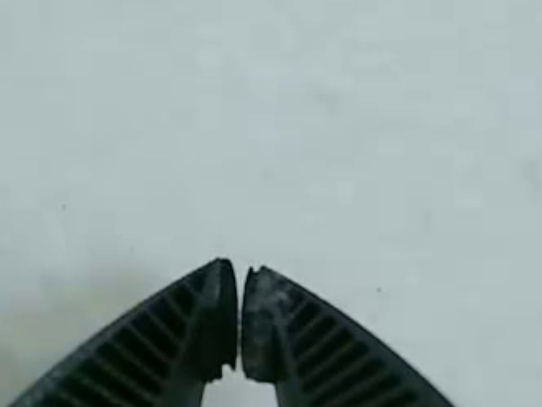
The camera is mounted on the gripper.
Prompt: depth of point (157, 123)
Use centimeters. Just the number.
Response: 14.9

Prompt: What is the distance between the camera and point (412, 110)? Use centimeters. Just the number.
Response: 16.3

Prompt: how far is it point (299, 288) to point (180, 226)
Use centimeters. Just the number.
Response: 3.8

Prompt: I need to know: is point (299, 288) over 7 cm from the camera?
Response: yes

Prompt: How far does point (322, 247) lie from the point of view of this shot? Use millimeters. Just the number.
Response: 157

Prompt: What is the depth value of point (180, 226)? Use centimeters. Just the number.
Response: 15.0

